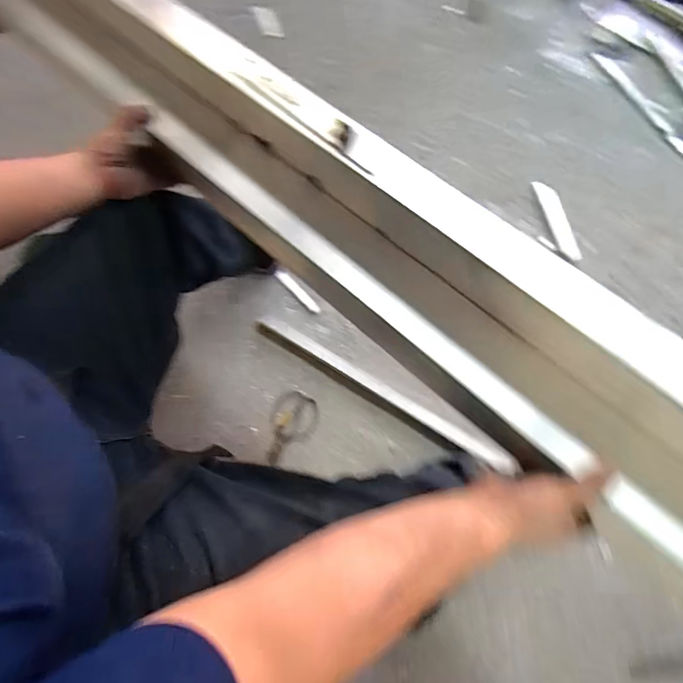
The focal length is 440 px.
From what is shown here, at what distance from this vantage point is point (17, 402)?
13.57 inches

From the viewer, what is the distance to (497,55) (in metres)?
1.433

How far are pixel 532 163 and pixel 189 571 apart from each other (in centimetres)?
138.1

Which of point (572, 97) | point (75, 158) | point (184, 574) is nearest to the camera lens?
point (184, 574)

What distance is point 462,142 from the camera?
1.368 meters

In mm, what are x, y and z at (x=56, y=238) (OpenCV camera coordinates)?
(-361, -131, 558)

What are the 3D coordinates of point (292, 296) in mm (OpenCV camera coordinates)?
(-117, -108, 1053)

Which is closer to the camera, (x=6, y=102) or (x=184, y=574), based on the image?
(x=184, y=574)

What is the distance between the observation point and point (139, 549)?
394 mm

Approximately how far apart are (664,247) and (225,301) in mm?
1118

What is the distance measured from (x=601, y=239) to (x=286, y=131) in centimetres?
102.6

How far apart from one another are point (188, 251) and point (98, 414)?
0.336 metres

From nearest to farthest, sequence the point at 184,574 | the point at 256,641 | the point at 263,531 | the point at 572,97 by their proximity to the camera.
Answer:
the point at 256,641 → the point at 184,574 → the point at 263,531 → the point at 572,97

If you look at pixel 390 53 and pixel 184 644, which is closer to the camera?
pixel 184 644

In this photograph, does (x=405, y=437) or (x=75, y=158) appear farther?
(x=405, y=437)

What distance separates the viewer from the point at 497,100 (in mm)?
1373

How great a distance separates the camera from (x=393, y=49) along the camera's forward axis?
1489 millimetres

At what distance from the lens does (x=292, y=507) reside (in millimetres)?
444

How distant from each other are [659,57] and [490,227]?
164.2cm

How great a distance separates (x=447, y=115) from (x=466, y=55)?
0.752 ft

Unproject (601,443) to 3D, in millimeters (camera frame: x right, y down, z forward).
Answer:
(274, 107, 464)

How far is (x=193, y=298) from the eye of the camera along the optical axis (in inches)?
40.90

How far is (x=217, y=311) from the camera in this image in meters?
1.038
